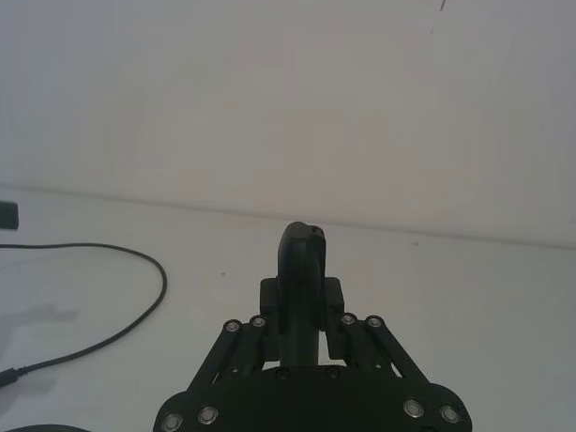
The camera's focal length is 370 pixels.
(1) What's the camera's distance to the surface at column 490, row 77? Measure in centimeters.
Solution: The depth is 48.0 cm.
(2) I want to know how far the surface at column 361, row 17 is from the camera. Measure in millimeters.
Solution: Depth: 470 mm.
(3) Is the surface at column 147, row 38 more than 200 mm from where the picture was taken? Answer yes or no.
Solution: yes
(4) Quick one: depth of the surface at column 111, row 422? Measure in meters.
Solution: I'd estimate 0.311 m.
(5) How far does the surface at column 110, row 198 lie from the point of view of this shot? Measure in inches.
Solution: Close to 25.6 in.
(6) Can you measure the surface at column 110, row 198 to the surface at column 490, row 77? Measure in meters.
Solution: The distance is about 0.622 m.
